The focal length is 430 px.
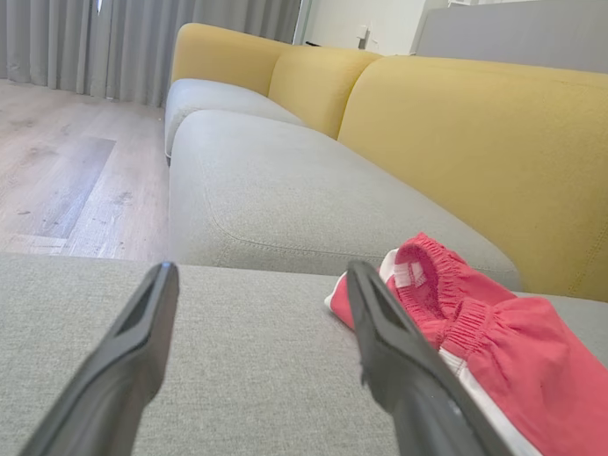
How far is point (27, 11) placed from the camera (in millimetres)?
2882

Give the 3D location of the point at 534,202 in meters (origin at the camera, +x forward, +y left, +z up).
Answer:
(0.822, -0.416, 0.046)

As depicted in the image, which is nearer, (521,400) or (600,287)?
(521,400)

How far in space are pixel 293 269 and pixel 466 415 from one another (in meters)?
0.54

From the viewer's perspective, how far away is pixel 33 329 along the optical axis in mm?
252

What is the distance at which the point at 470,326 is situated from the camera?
10.67 inches

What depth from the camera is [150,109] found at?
3.18m

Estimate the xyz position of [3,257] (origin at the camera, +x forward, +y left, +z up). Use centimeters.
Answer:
(33.6, 25.4, -2.5)

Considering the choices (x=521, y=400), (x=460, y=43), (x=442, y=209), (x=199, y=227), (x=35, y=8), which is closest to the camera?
(x=521, y=400)

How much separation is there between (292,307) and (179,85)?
7.192 feet

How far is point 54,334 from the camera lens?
25.2 cm

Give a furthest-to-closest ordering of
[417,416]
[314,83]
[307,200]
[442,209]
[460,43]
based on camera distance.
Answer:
1. [314,83]
2. [460,43]
3. [442,209]
4. [307,200]
5. [417,416]

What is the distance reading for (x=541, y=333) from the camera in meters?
0.26

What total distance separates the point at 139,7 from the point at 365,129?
8.229ft

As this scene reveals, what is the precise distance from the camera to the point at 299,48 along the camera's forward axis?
7.835 feet

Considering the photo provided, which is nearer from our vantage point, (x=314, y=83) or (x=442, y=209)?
(x=442, y=209)

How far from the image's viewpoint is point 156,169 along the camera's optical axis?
73.73 inches

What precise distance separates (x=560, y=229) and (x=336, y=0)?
2.40 metres

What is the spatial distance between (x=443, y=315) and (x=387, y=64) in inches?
53.49

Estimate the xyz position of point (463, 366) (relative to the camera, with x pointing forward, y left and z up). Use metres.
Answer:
(0.255, -0.091, -0.080)

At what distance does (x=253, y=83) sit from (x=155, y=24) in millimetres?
1133

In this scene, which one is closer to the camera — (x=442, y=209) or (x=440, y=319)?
(x=440, y=319)

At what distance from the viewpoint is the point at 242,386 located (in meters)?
0.25
